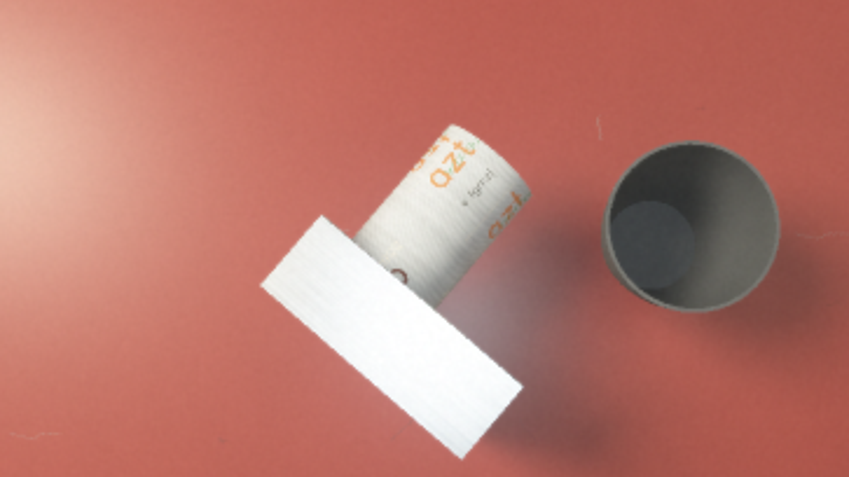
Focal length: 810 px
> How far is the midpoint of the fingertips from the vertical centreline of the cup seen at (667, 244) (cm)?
13
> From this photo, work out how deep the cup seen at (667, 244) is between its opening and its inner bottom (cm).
6
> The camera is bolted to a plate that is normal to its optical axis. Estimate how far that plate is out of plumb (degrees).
83
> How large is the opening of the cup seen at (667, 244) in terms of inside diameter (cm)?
6
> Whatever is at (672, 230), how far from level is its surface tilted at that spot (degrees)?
0
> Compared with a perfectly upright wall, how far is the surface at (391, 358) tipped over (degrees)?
90
